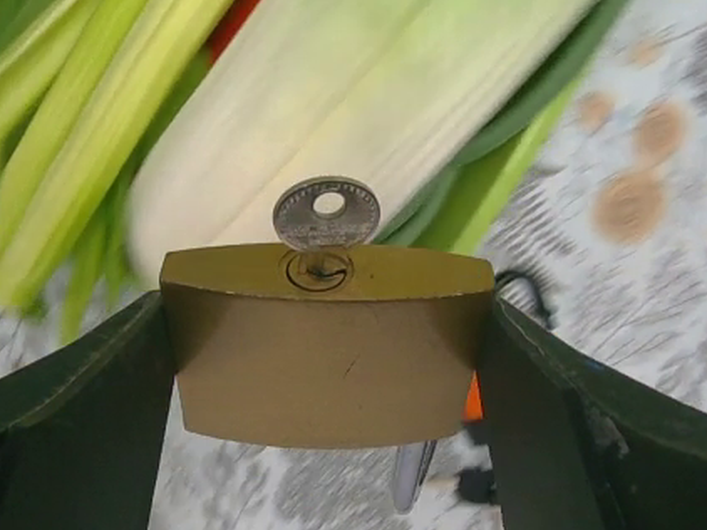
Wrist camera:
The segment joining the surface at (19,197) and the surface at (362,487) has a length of 0.253 metres.
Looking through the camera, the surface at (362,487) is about 0.377 metres away.
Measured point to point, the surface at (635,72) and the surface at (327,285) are 0.266 metres apart.
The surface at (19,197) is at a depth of 0.204 metres.
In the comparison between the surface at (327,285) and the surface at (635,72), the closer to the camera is the surface at (327,285).
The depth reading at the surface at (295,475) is 0.368 metres.
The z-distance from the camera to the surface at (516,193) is 0.337 metres.
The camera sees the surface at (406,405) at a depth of 0.141 metres.
